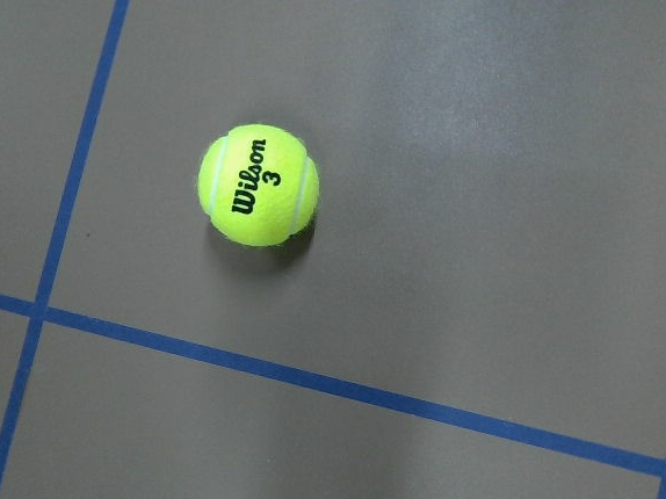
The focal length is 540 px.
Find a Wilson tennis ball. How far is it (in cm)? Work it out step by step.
Pixel: (258, 185)
Edges: (225, 136), (292, 235)
Apparent size = √((292 − 225)² + (235 − 136)²) = 120 px
Physical size ≈ 6.5 cm
Depth = focal length × physical size / apparent size = 540 × 6.5 / 120 = 29.2 cm
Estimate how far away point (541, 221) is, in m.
0.324
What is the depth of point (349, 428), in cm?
32.9
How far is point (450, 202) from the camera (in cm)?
33.2
